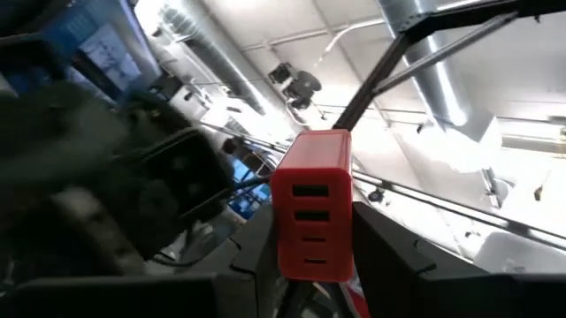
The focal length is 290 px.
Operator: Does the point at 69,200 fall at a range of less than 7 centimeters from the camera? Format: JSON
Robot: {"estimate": false}
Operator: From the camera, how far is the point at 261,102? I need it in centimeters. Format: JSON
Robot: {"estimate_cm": 408.7}
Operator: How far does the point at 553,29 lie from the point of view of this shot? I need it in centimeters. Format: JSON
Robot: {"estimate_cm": 167.4}
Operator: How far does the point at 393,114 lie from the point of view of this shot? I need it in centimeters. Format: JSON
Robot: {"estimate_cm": 301.4}
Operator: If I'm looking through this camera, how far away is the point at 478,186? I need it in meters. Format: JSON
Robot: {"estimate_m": 2.952}
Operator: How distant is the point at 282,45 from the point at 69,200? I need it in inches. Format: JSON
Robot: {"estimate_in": 138.7}
